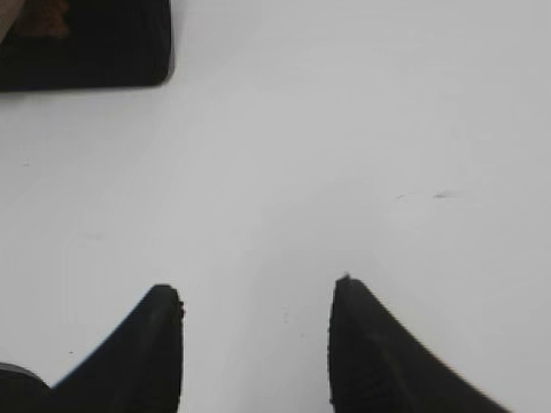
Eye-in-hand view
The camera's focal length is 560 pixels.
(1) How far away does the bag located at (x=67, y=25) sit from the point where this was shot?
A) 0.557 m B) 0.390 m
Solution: B
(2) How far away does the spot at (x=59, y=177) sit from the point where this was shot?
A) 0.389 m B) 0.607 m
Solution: A
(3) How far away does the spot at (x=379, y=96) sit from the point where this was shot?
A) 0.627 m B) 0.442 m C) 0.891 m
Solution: B
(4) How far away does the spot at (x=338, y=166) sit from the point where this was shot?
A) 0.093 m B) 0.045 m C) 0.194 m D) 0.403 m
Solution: D
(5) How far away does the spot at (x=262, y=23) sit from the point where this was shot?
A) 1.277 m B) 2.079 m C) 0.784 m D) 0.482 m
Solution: D
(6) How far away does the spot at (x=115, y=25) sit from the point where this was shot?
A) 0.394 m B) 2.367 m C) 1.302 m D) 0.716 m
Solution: A
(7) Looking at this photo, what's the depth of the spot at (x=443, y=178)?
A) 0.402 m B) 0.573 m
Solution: A
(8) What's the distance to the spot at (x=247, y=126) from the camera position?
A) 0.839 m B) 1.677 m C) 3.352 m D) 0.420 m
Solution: D
